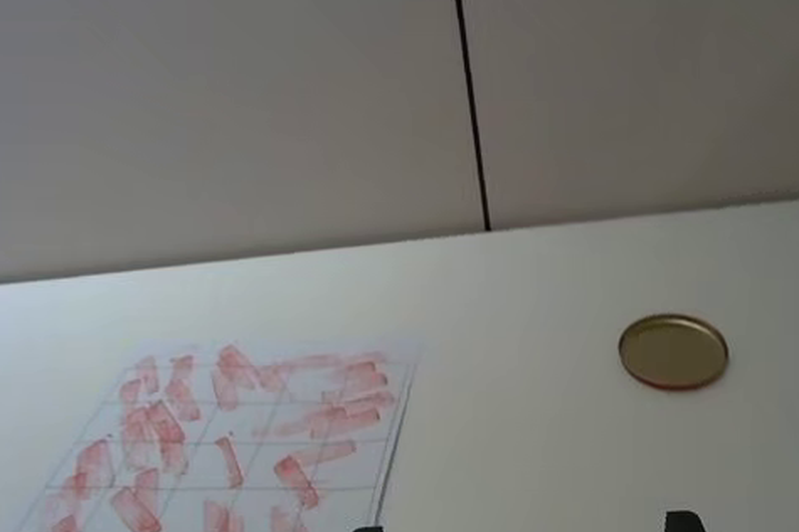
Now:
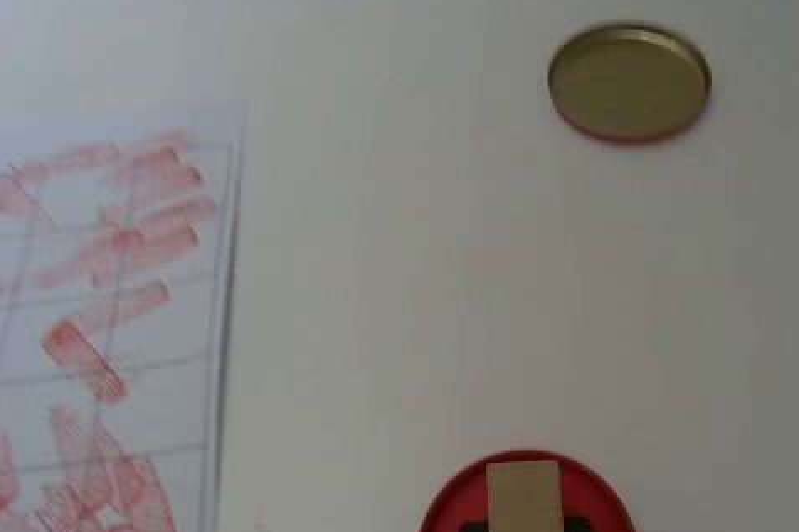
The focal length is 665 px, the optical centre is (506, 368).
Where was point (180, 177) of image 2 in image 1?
[375, 379]
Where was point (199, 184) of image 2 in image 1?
[385, 384]
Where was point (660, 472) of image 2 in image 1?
out of view
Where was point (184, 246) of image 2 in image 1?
[370, 420]
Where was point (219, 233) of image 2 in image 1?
[393, 415]
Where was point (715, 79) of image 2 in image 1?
[732, 353]
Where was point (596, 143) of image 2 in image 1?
[646, 387]
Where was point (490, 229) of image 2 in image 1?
[567, 433]
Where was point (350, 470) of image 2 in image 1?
out of view
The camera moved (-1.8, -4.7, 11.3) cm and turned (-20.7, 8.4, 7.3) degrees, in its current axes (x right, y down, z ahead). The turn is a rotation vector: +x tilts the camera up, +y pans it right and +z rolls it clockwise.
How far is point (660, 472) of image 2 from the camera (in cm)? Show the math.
In image 1: out of view, so can't triangulate
Estimated depth ≈ 20.5 cm
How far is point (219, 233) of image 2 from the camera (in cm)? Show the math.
In image 1: (393, 415)
Lens distortion: small
Corrected for the turn = (393, 415) rotated by (20.7, -8.4, -7.3) degrees = (274, 189)
Disparity in x = 274 − 219 = 55 px
Pixels from centre = 274 − 506 = -232 px
Depth = (focal length × move right − pixels from centre × move ahead) ÷ disparity = (665 × (-1.8) − (-232) × 11.3) ÷ 55 = (-1197 − (-2621.6)) ÷ 55 = 1424.6 ÷ 55 = 25.9 cm
